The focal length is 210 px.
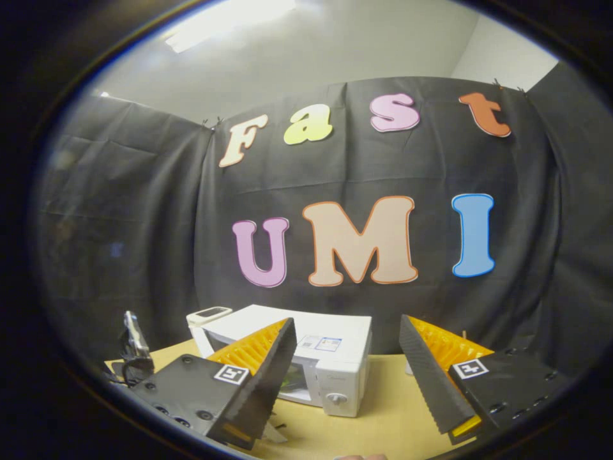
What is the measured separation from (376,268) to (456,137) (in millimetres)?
585

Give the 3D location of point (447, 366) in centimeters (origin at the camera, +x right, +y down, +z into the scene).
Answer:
(6.4, 7.7, 5.9)

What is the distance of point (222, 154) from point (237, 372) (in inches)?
42.24

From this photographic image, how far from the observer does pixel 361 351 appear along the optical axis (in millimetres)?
323

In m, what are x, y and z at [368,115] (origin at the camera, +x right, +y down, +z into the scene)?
(0.208, -0.496, 0.631)

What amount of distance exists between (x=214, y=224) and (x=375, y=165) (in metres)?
0.737

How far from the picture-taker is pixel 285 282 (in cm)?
72.1

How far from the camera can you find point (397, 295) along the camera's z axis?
556mm

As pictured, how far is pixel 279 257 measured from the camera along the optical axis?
736 millimetres

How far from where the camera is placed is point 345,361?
0.291 meters

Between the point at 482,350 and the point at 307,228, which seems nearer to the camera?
the point at 482,350

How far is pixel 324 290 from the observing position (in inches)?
25.78

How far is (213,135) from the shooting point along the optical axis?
985 millimetres

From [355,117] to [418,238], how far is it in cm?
55.6

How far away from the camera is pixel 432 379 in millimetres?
57

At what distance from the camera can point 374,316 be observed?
583 millimetres

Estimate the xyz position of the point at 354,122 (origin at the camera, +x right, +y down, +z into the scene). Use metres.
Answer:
(0.157, -0.456, 0.651)

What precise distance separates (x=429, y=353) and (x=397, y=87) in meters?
0.956

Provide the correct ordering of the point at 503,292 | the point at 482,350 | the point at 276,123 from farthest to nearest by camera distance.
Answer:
the point at 276,123
the point at 503,292
the point at 482,350

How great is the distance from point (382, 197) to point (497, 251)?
43.7cm

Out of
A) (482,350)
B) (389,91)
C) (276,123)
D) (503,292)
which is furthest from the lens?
(276,123)

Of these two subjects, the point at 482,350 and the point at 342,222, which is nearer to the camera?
the point at 482,350
